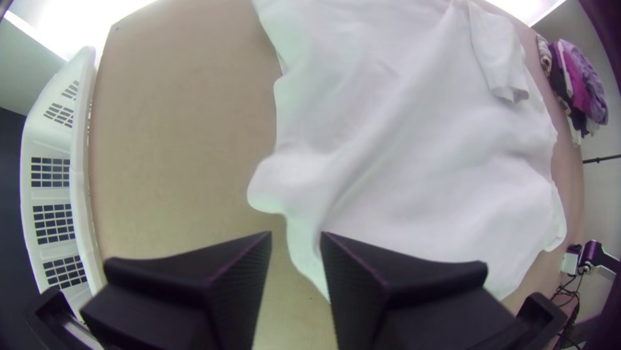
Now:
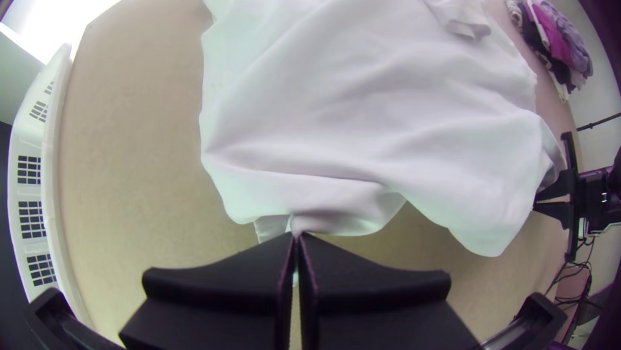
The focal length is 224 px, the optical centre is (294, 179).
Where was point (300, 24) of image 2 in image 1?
[376, 90]
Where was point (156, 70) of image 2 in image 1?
[216, 112]
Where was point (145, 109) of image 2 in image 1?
[207, 158]
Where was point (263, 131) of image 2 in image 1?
[339, 204]
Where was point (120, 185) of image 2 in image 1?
[181, 235]
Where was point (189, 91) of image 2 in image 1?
[260, 148]
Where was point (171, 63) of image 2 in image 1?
[233, 107]
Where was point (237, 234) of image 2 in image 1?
[308, 287]
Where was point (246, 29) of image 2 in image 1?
[320, 83]
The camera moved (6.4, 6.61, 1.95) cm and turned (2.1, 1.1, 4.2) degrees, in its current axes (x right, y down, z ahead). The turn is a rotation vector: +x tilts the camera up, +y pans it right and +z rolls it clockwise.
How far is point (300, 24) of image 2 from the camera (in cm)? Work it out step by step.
Match in image 1: (376, 90)
Lens distortion: too large to triangulate
Depth by eye ≈ 18.0 cm
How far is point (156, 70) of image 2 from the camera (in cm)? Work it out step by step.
Match in image 1: (216, 112)
Lens distortion: too large to triangulate
Depth by eye ≈ 19.1 cm
